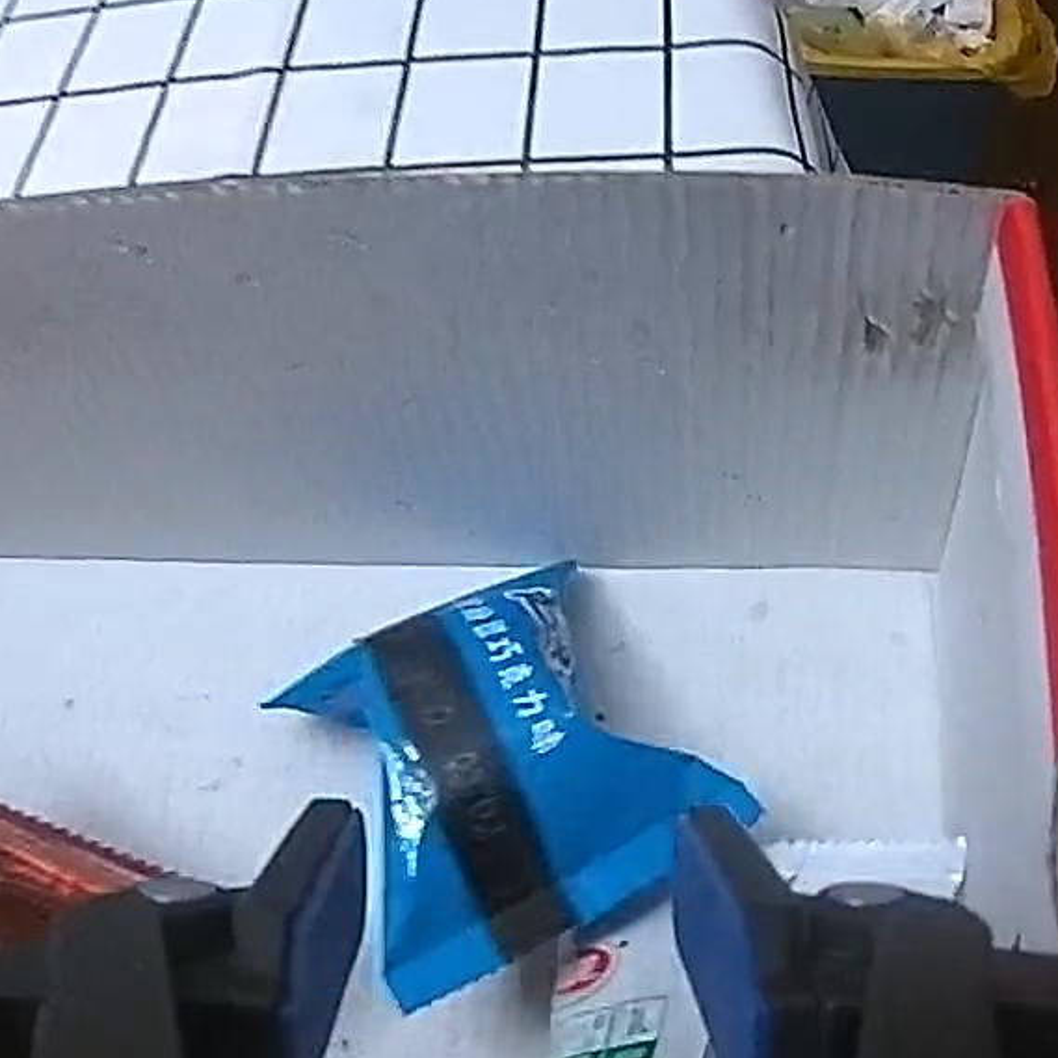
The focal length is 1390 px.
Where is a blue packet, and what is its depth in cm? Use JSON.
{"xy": [525, 819], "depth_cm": 21.5}
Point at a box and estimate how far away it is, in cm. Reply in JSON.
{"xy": [49, 482], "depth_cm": 27.3}
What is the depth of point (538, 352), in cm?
23.0
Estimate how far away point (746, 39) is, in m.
0.372
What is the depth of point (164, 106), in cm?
38.7
